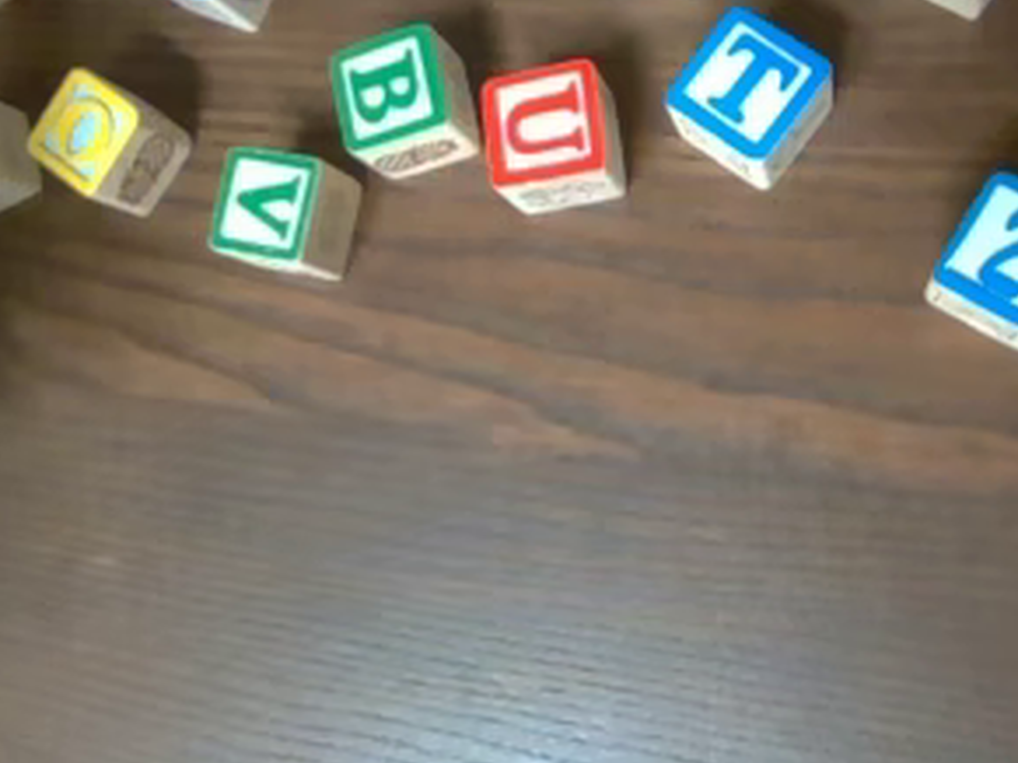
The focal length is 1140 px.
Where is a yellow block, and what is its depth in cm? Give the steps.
Location: (85, 127)
Edges: (58, 173), (112, 87)
Size in the image = √((112 - 58)² + (173 - 87)²) = 102 px
True size ≈ 3.0 cm
Depth = focal length × true size / size in the image = 1140 × 3.0 / 102 = 33.5 cm
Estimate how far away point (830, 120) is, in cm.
29.8
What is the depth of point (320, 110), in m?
0.344
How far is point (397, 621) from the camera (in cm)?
32.0
